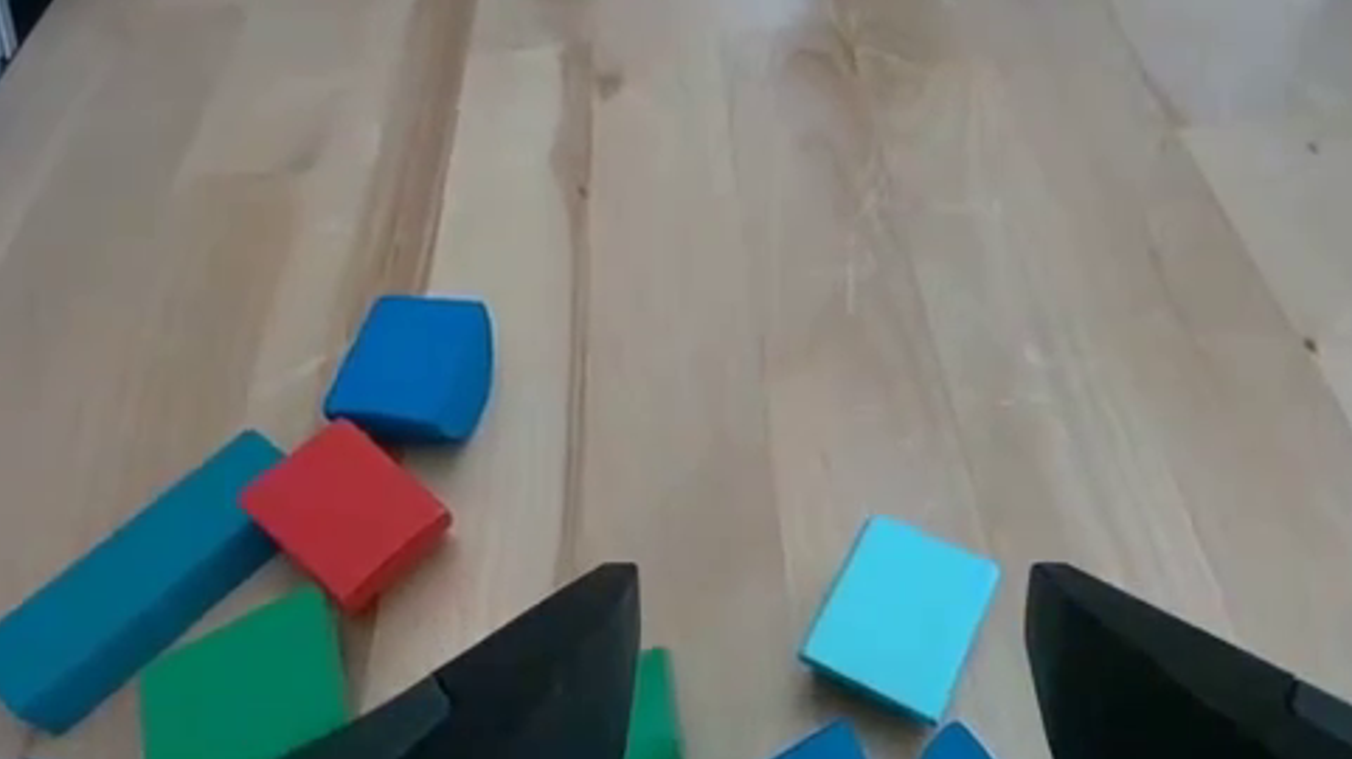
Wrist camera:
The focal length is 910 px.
<question>Can you estimate how wide the light-blue block @ [889, 642] actually is? Measure in cm. Answer in JSON.</question>
<answer>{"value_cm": 2.9}</answer>
<question>Checking: how far is the red block @ [344, 510] from my camera right now? Measure in cm. Answer in JSON.</question>
<answer>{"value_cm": 20.0}</answer>
